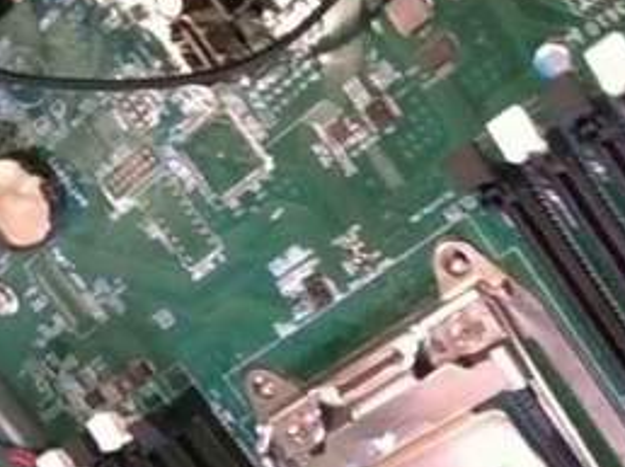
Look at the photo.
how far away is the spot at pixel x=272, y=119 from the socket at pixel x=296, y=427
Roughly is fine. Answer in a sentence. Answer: That's roughly 7 centimetres.
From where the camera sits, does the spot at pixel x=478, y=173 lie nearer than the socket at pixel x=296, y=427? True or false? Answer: True.
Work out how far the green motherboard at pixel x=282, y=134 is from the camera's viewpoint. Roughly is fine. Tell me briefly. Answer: About 20 centimetres.
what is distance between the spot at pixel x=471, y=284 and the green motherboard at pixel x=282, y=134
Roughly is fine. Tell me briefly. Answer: About 5 centimetres apart.
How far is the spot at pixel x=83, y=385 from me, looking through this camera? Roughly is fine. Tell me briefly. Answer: 24 centimetres from the camera.
